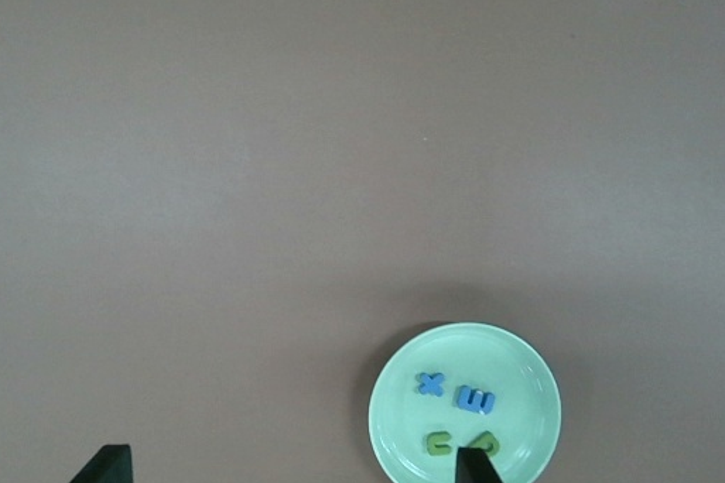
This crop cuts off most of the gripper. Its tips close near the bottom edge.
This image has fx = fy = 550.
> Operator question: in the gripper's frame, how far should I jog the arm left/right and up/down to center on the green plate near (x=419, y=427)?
0.107 m right; 0.141 m down
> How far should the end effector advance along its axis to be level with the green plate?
0.412 m
